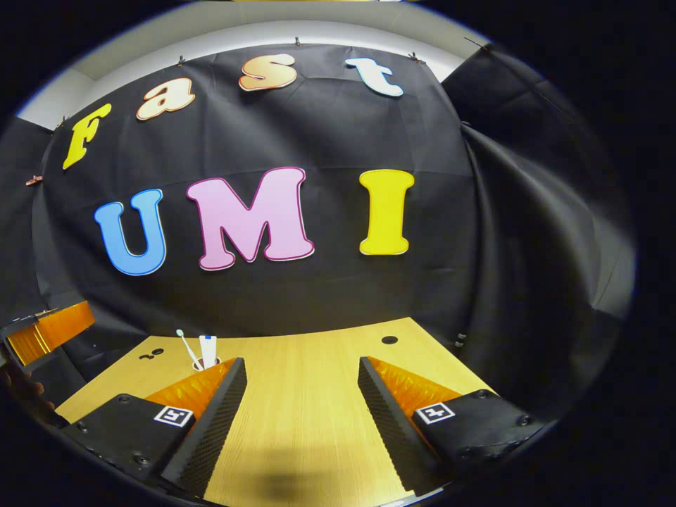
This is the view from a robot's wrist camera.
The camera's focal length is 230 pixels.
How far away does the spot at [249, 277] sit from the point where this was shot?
It's about 67.5 centimeters away.
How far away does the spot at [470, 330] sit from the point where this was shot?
It's about 75.4 centimeters away.
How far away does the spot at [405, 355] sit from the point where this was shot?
It's about 58.7 centimeters away.
